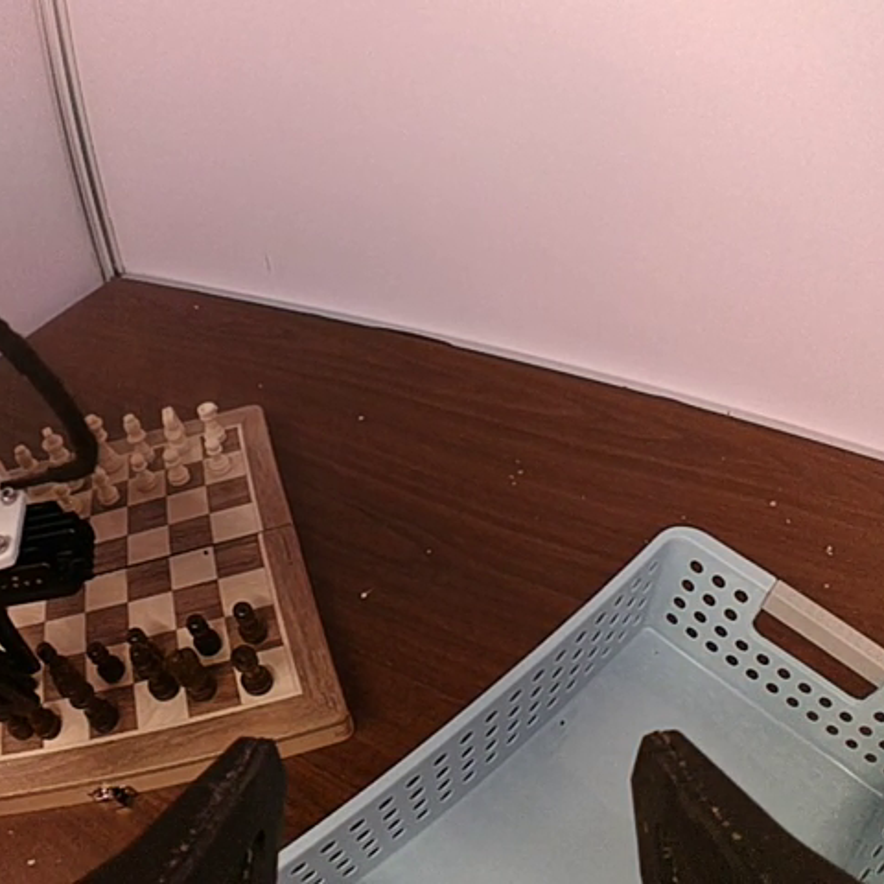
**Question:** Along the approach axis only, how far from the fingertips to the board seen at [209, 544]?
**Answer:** 260 mm

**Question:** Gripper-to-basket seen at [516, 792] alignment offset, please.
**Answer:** right: 32 mm; down: 193 mm

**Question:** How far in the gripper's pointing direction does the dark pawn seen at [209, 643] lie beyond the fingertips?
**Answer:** 183 mm

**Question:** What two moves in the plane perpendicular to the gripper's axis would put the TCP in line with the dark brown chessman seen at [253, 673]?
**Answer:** left: 105 mm; down: 147 mm

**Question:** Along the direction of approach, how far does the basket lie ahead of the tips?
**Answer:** 124 mm

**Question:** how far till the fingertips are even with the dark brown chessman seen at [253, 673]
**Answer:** 163 mm

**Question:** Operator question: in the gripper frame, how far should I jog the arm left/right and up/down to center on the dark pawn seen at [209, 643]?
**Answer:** left: 136 mm; down: 147 mm

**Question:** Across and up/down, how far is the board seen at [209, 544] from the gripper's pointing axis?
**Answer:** left: 159 mm; down: 131 mm

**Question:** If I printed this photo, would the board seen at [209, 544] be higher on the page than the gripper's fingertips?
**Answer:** yes

